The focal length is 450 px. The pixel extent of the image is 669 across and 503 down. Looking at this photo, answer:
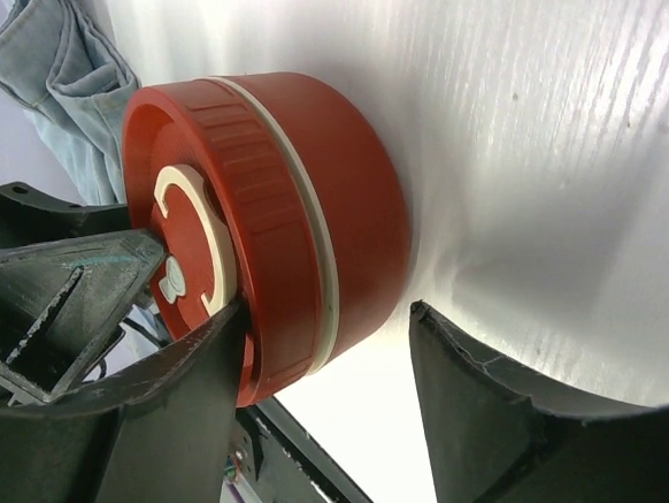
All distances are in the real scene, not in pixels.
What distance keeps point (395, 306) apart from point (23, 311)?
157 millimetres

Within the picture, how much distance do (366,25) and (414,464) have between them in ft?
0.595

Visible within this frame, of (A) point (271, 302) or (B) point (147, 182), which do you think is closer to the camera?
(A) point (271, 302)

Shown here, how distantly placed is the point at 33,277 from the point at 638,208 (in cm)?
21.1

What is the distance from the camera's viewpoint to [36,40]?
1.003 feet

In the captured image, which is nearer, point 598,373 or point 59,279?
point 598,373

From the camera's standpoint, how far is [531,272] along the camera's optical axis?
0.125 metres

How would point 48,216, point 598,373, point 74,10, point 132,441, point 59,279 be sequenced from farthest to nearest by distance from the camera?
point 74,10 → point 48,216 → point 59,279 → point 598,373 → point 132,441

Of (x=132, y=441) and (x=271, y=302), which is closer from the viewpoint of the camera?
(x=132, y=441)

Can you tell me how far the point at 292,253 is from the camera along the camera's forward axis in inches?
5.06

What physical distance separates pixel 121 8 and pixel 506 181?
285 millimetres

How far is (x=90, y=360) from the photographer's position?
0.190 m

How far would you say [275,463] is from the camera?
34.8cm

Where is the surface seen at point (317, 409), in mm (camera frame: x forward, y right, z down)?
(263, -10, 93)

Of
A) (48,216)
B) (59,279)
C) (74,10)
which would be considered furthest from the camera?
(74,10)

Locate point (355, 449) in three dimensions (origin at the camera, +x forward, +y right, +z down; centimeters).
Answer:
(24.4, 1.2, 10.9)

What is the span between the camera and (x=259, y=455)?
36.3cm

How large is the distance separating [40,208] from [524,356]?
0.743ft

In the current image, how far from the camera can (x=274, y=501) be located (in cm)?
37.6

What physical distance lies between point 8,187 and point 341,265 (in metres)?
0.199

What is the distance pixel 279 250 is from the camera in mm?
126

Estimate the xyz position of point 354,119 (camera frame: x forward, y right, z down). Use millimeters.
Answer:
(150, 7, -44)

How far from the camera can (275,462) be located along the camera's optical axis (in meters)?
0.348
